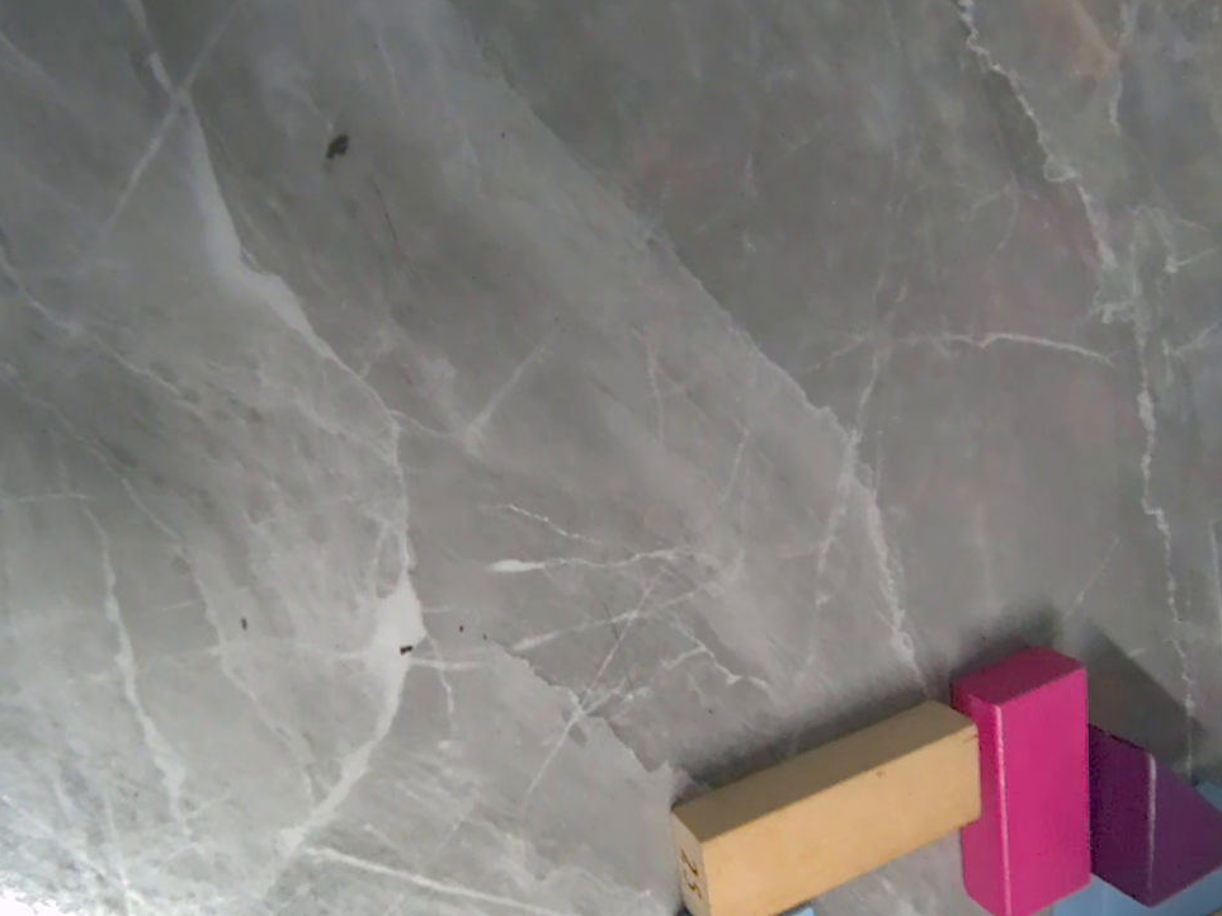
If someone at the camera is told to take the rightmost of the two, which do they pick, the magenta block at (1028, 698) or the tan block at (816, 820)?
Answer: The magenta block.
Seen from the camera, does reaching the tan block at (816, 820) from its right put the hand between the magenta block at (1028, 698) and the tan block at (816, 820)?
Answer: Yes.
